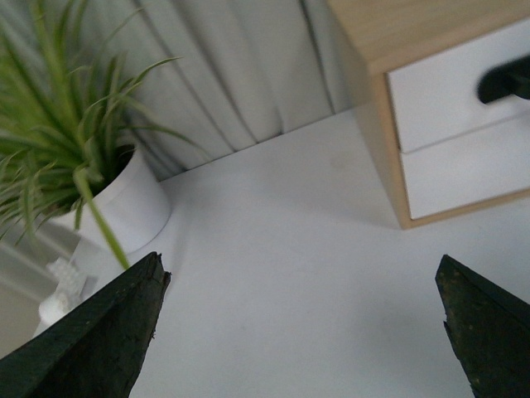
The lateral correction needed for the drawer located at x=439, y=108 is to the right.
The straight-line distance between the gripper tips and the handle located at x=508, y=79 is 25.4cm.
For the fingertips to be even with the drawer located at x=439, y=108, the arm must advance 19.6cm.
